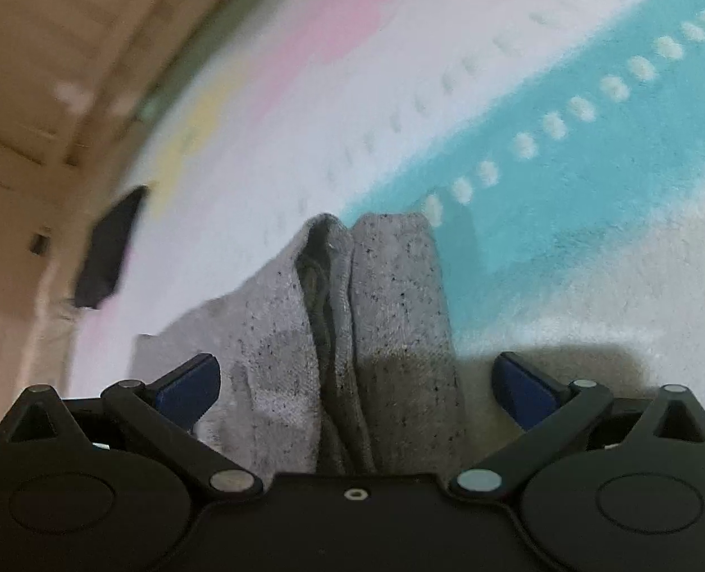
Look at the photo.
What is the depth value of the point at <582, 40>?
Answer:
14.0 cm
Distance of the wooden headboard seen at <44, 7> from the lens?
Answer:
74.6 cm
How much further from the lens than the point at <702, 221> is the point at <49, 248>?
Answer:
99.5 cm
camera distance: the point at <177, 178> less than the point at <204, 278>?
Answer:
nope
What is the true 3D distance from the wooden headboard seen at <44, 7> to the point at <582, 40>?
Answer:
134.2 cm
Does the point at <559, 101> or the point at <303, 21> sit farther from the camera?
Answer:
the point at <303, 21>
